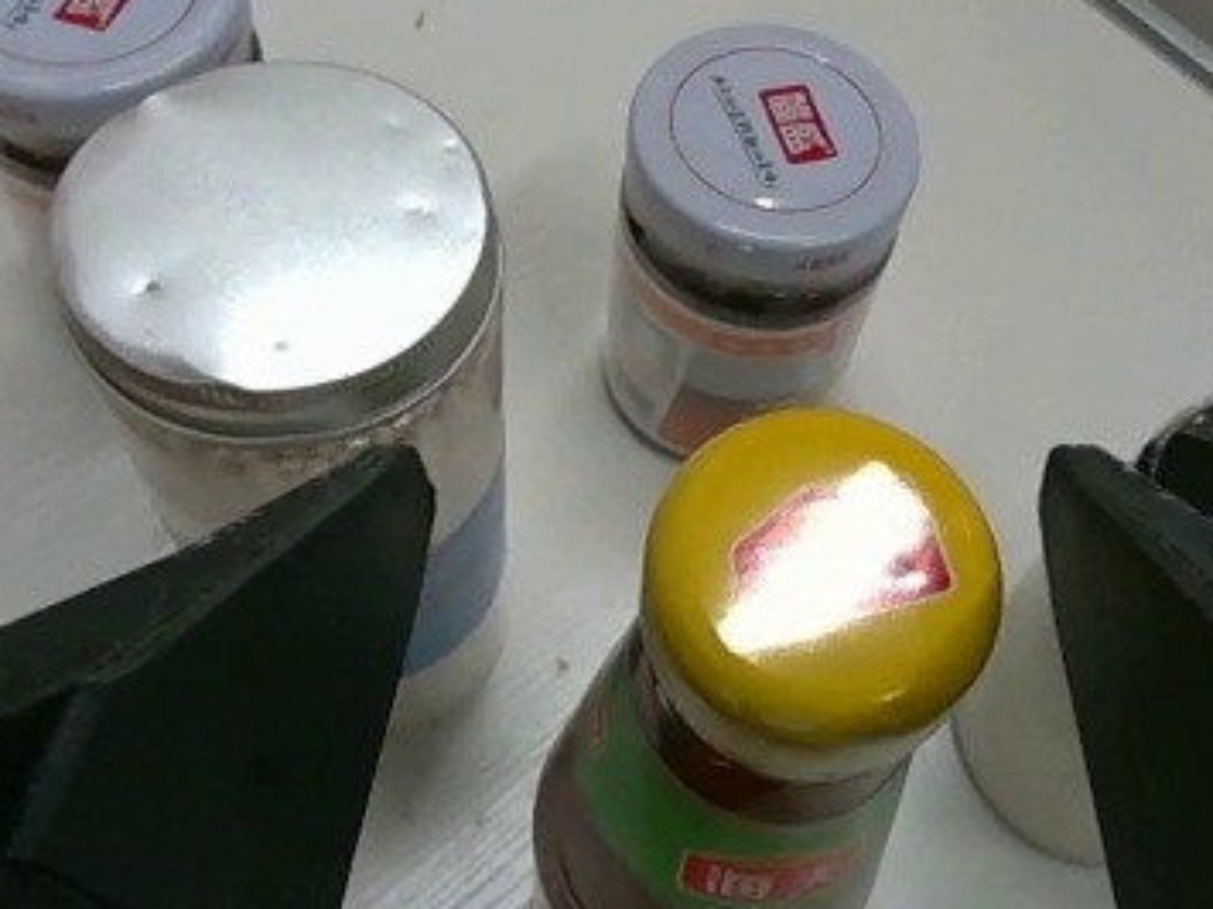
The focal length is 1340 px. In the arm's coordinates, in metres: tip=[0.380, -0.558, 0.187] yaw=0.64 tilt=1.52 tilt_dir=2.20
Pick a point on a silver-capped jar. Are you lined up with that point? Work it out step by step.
Silver-capped jar: pixel (275, 234)
Where the gripper would land if lowered vertically: (614, 867)
Gap right in the image ≈ -0.060 m
Gap up in the image ≈ 0.041 m
Image right, in the arm's axes = (cos(yaw), sin(yaw)) = (cos(0.64), sin(0.64)) = (0.802, 0.597)
Image up, in the arm's axes = (-sin(yaw), cos(yaw)) = (-0.597, 0.802)
Move = gap right * image right + gap up * image up = -0.060 * (0.802, 0.597) + 0.041 * (-0.597, 0.802) = (-0.073, -0.003) m
Goal = tip + move = (0.380, -0.558) + (-0.073, -0.003) = (0.307, -0.561) m
Length of the move = sqrt((-0.073)^2 + (-0.003)^2) = 0.073 m
Lined up (within 0.02 m)? 0.073 >= 0.02, so no
